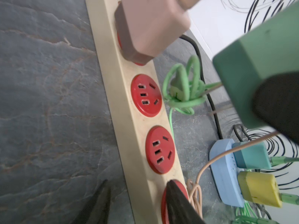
Q1. Would moving the gripper 8 mm in its pointing direction leave it still before the strip at <134, 120>?
A1. yes

Q2. Lateral offset direction of the green plug at <263, 57> relative to the TCP: left or right?
A2. right

Q3. What's the sideways correction so the jaws line up with the strip at <134, 120> (mm)?
A3. 3 mm left

Q4. image from the wrist: is it up or down to get on the strip at <134, 120>
A4. up

